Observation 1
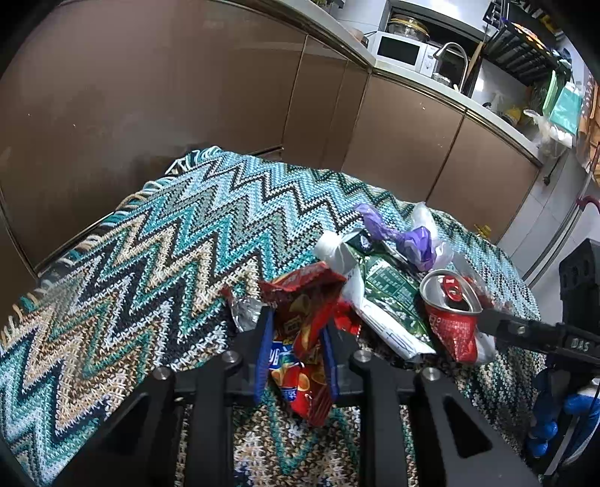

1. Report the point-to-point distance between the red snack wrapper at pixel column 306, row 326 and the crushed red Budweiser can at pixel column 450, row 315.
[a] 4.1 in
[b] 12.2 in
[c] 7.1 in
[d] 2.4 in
a
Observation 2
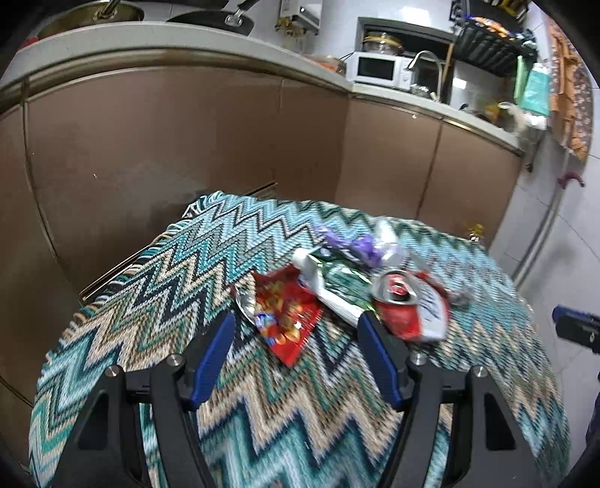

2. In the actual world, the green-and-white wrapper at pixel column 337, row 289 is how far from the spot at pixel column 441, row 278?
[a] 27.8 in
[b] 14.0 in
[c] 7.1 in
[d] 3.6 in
c
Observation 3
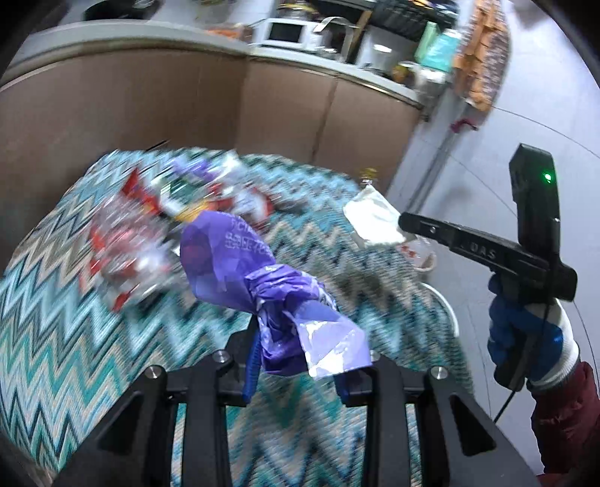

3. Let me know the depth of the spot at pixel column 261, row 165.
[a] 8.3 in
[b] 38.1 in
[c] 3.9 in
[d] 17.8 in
d
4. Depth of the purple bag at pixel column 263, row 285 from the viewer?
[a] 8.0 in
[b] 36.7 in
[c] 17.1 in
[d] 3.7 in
d
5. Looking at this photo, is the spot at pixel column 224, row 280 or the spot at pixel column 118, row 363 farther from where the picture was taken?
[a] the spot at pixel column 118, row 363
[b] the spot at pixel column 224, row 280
a
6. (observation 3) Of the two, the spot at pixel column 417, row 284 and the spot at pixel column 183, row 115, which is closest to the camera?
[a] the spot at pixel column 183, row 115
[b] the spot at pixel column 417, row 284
b
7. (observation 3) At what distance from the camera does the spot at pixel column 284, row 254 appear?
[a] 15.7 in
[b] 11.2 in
b
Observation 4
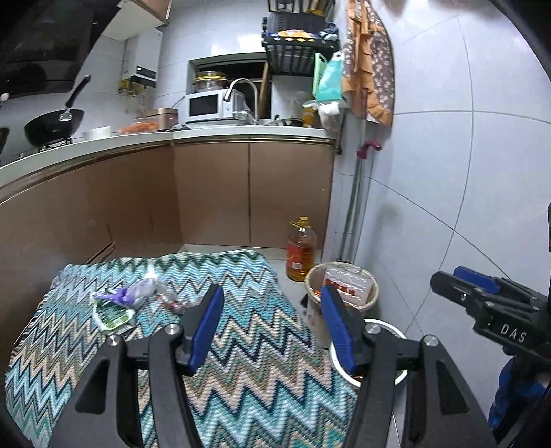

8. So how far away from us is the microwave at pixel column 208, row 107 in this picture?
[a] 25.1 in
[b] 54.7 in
b
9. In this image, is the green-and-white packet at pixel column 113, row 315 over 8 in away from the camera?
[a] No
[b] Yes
b
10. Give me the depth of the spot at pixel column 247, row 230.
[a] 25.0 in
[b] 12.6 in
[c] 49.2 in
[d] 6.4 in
c
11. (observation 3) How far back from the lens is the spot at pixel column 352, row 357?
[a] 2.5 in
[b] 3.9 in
a
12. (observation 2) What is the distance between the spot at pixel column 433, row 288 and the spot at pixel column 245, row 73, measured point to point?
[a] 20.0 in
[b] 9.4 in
a
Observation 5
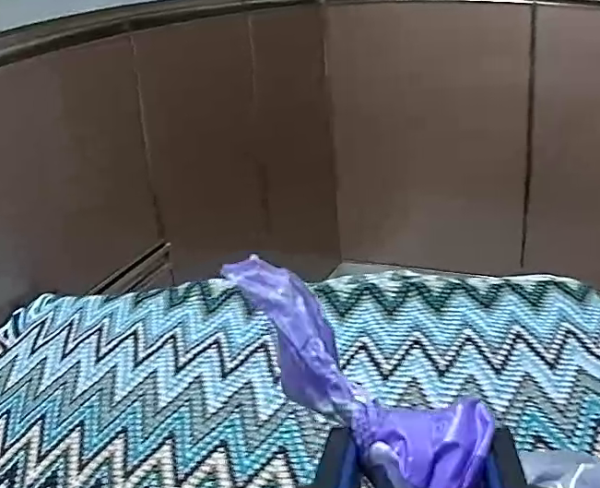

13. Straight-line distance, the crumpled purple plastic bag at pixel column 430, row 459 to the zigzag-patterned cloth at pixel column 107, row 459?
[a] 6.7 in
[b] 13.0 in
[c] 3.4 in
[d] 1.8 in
b
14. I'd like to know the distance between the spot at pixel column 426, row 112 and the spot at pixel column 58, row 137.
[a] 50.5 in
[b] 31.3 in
b
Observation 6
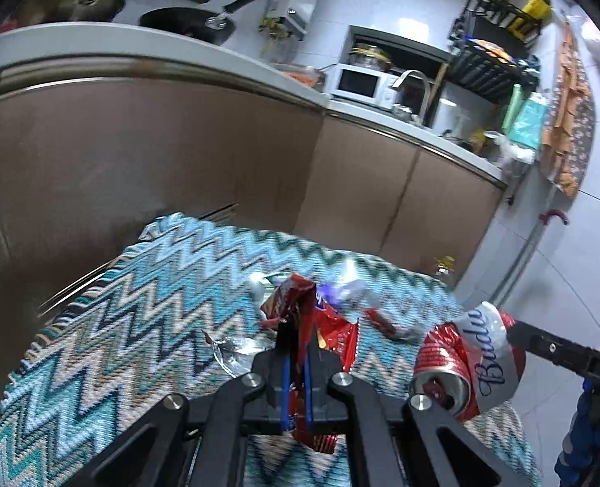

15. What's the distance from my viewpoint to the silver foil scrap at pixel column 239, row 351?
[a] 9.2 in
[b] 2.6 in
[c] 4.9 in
a
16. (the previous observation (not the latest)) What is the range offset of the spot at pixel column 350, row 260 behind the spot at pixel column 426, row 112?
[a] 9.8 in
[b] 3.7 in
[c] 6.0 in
a
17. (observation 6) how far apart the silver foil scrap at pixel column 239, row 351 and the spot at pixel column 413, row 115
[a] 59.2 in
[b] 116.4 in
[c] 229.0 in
a
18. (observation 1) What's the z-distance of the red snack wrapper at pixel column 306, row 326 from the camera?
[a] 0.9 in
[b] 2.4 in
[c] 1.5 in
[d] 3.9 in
d
